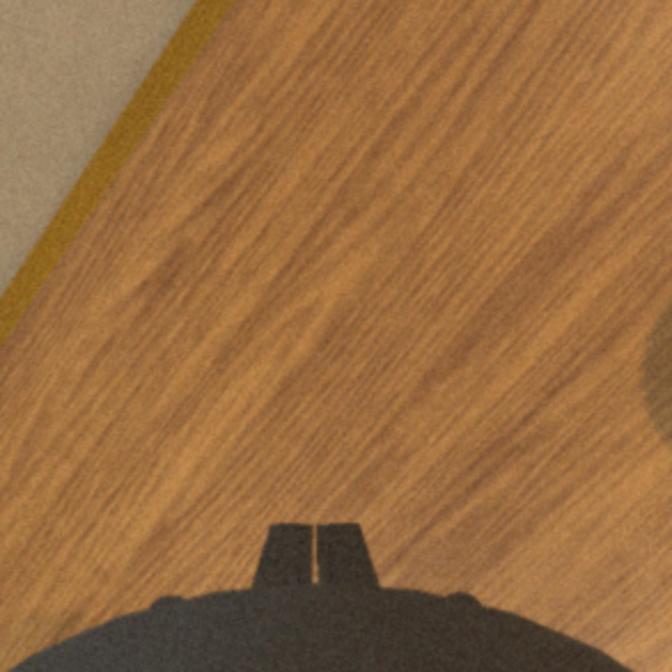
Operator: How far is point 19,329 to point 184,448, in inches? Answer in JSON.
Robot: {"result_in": 3.2}
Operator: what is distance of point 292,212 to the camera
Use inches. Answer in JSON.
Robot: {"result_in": 11.3}
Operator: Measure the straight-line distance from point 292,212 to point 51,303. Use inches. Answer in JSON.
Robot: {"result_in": 4.0}
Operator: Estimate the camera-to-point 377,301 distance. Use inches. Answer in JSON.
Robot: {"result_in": 11.4}
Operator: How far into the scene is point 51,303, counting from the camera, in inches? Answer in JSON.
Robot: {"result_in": 11.9}
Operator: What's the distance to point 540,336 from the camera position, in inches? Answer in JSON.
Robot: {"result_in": 11.3}
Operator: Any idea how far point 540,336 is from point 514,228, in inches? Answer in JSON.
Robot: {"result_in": 1.6}
